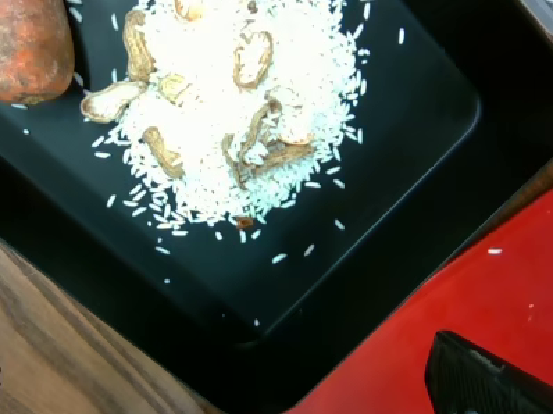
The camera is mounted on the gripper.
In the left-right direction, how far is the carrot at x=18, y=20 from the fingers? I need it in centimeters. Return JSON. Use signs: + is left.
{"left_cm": 6.4}
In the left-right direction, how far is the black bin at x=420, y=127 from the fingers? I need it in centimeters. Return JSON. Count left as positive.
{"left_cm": -9.4}
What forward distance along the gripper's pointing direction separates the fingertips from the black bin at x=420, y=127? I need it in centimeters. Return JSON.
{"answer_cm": 12.4}
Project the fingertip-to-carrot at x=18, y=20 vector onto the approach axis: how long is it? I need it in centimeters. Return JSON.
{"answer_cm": 8.9}
